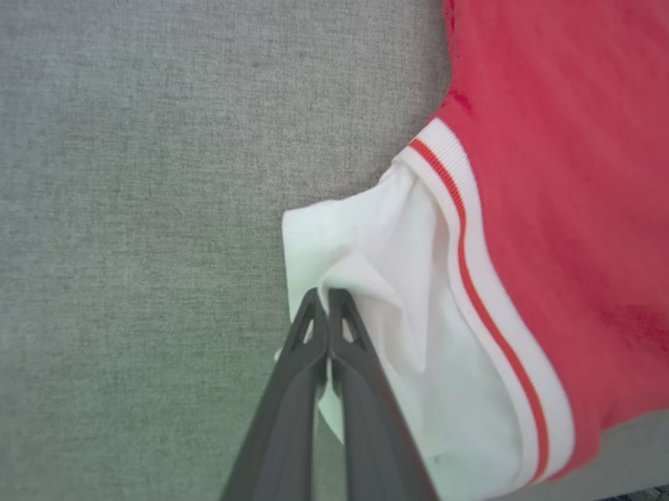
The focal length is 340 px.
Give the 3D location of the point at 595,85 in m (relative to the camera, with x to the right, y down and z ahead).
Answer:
(0.112, -0.071, 0.141)

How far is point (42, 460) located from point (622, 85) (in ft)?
0.863

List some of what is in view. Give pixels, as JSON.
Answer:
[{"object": "white sleeve", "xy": [377, 278]}]

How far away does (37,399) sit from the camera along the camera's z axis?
10.3 centimetres

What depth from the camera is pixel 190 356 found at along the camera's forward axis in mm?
111

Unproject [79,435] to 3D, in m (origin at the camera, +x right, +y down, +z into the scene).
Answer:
(-0.081, 0.059, 0.106)

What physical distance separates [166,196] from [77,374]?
0.062m

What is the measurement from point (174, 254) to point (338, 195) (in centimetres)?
5.7

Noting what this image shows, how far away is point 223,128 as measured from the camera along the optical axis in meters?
0.113

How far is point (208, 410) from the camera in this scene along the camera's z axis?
11.3 cm

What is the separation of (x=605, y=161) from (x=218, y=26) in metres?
0.161

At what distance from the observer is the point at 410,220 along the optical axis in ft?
0.365

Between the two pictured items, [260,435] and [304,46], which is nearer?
[260,435]

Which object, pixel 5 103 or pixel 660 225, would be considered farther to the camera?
pixel 660 225

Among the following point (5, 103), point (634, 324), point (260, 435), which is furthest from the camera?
point (634, 324)

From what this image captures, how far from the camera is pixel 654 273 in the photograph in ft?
0.456

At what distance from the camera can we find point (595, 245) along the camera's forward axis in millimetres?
136

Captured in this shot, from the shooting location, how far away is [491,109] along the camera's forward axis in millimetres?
123
